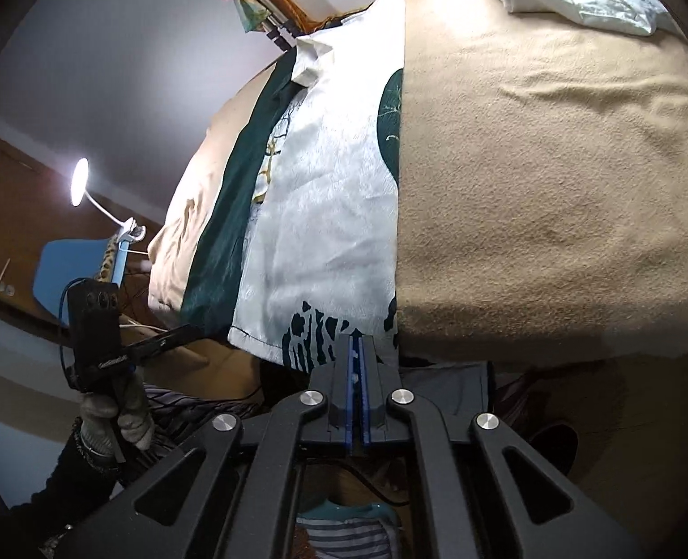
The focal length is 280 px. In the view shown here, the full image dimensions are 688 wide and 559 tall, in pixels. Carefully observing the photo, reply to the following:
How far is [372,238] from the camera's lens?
0.520 ft

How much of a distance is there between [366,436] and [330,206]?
153 millimetres

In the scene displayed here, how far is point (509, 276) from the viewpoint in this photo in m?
0.110

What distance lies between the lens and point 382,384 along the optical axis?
0.285 ft

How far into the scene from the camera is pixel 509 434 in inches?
2.22

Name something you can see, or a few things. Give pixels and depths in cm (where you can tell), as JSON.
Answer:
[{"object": "tan blanket", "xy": [549, 182], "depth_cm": 10.6}, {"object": "small lit lamp", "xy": [79, 182]}]

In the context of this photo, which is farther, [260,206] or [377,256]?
[260,206]

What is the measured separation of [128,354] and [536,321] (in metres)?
0.302

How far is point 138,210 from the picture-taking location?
138.5 cm

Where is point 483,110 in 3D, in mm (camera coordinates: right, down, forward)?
(92, -111, 140)

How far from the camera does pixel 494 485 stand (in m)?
0.042

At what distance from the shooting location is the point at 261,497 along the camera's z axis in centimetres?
4.3

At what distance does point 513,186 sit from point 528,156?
0.024 meters

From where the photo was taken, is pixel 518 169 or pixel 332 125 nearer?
pixel 518 169

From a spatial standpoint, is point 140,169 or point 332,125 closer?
point 332,125

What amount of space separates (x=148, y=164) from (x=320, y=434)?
1.494 metres

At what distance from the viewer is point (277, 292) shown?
0.627 feet

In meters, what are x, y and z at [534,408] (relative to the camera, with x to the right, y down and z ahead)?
(0.306, 0.212, 0.331)
